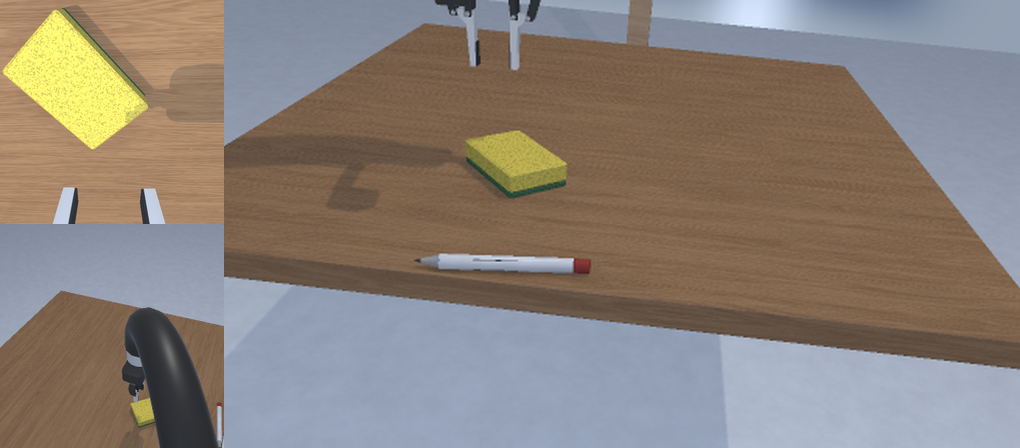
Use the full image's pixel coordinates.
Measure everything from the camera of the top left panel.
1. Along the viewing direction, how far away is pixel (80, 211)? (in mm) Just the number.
291
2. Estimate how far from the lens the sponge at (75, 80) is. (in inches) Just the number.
7.1
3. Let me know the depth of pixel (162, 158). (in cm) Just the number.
24.8
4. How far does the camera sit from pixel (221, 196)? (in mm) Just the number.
272
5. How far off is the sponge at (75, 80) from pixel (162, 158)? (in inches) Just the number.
5.2
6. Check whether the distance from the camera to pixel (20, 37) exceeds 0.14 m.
yep
